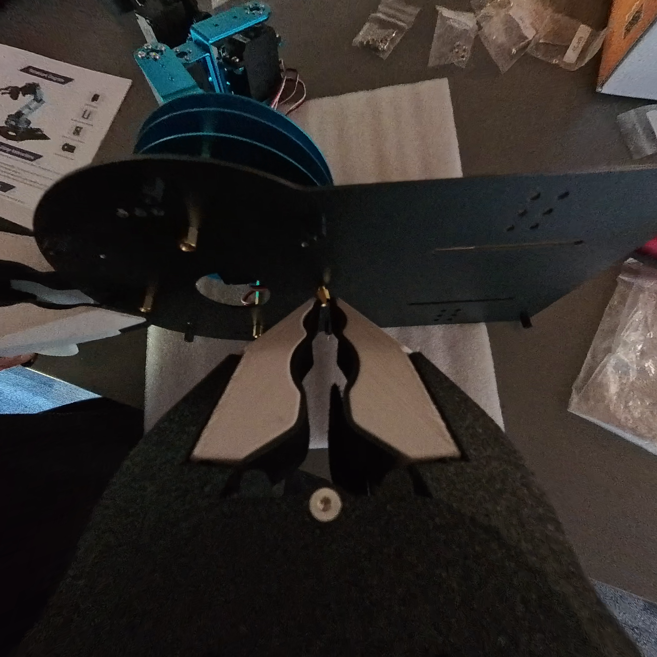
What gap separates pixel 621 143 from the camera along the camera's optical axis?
0.734 feet

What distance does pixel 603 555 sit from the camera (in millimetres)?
182

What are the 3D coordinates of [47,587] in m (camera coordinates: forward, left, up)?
(0.162, 0.166, -0.153)

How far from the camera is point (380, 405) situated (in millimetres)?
76

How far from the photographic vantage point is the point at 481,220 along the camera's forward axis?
0.112 metres

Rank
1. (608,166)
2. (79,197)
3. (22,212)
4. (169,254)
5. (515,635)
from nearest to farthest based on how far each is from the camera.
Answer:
(515,635) < (79,197) < (169,254) < (608,166) < (22,212)

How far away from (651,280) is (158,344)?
1.284ft

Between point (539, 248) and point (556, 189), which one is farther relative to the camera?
point (539, 248)

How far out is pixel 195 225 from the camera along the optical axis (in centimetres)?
10.8

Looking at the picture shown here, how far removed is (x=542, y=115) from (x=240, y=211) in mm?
289

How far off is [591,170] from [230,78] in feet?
0.918

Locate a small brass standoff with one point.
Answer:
(322,295)

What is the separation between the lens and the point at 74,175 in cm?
8.6

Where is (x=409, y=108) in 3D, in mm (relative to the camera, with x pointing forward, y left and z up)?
(249, -73, 199)

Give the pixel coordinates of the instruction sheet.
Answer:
(53,117)

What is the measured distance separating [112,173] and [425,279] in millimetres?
139

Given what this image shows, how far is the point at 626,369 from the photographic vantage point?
0.195 meters

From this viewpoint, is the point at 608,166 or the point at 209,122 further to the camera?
the point at 608,166

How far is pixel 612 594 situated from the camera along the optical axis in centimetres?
102.5
